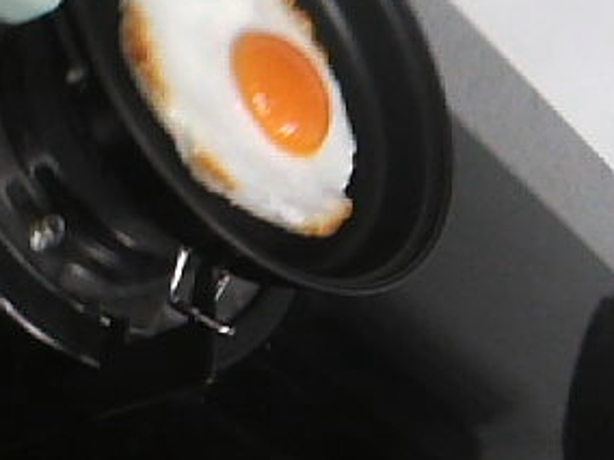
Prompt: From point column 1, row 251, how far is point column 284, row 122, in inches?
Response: Looks like 3.6 inches.

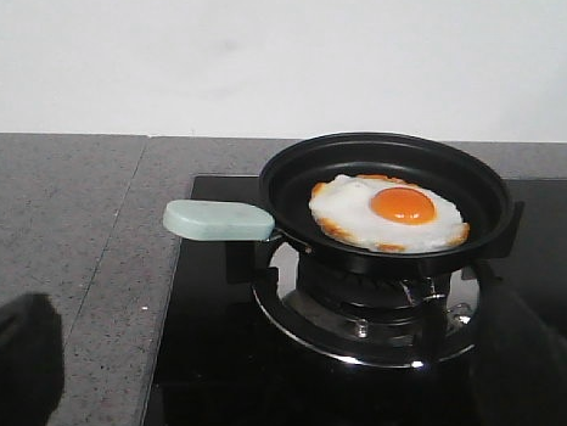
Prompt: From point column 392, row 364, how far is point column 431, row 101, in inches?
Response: Looks like 14.9 inches.

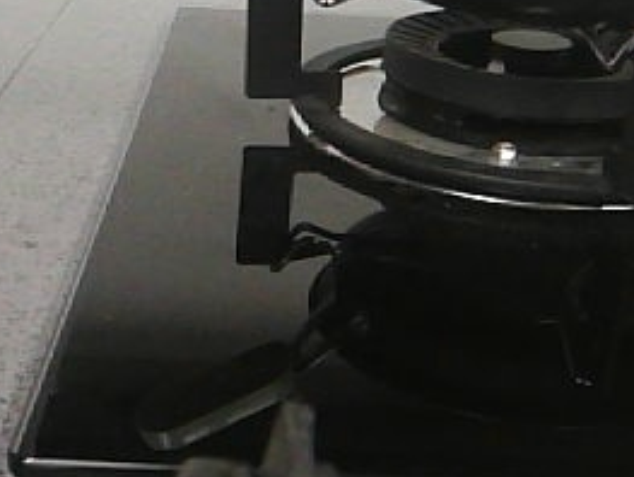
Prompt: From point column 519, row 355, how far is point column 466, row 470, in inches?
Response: Looks like 2.2 inches.

